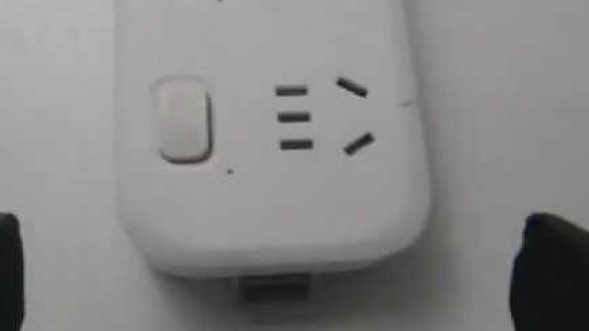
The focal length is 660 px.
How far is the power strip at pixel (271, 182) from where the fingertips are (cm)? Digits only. 2.9
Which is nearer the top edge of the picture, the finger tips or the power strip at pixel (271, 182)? the power strip at pixel (271, 182)
